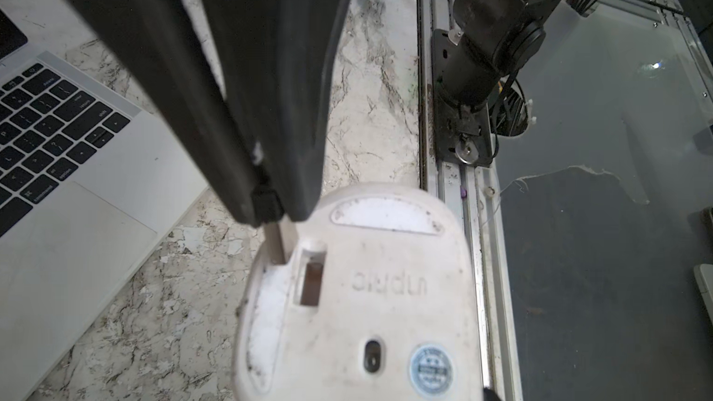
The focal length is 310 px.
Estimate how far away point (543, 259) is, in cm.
35.8
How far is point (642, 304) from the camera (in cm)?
36.9
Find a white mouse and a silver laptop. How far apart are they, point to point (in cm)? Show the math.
White mouse: at (368, 329), depth ≈ 7.6 cm
Silver laptop: at (39, 212), depth ≈ 25.1 cm
Offset across the image ≈ 26.7 cm
Depth offset = 25.1 - 7.6 = 17.5 cm
Total distance = sqrt(offset across the image^2 + depth offset^2) = sqrt(26.7^2 + 17.5^2) = 31.9 cm
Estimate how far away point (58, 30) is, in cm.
31.5
